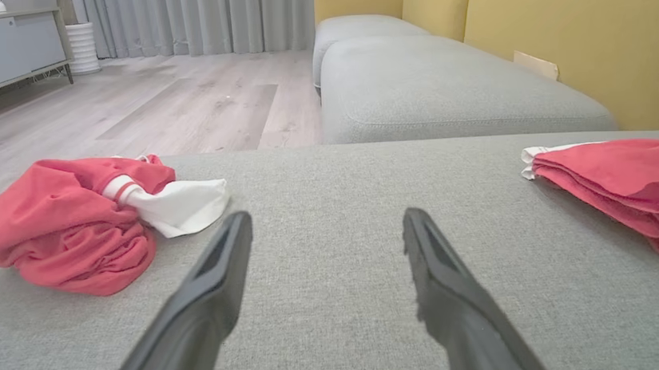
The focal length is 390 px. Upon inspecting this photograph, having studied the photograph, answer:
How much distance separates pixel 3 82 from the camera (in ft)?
6.83

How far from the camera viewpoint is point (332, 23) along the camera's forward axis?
2408mm

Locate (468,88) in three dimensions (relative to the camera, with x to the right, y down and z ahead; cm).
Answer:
(28.9, -20.1, 81.2)

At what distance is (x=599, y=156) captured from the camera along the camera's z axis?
336mm

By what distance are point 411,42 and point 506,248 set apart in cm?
121.5

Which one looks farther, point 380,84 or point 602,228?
point 380,84

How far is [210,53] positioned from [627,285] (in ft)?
13.06

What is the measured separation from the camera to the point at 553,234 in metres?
0.31

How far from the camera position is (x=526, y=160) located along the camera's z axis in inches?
15.65

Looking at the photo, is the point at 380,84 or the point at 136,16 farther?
the point at 136,16

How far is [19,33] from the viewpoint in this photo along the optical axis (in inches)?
87.16

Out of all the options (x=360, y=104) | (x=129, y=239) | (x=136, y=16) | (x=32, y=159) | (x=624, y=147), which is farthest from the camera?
(x=136, y=16)

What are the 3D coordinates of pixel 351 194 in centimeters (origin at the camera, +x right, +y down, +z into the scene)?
(2.1, 0.9, 38.6)

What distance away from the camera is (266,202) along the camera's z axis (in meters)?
0.38

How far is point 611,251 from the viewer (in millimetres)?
293

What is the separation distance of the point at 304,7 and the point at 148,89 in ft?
5.96

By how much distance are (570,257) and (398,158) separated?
21.9 centimetres

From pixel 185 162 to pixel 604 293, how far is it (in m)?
0.46

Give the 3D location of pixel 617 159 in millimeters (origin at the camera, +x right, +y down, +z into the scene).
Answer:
(246, -22, 329)

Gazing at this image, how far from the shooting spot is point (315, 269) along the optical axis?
0.956 feet

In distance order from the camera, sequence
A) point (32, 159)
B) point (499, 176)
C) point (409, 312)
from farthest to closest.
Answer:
point (32, 159) → point (499, 176) → point (409, 312)

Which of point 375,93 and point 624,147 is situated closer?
point 624,147

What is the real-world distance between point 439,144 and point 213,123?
1509 mm
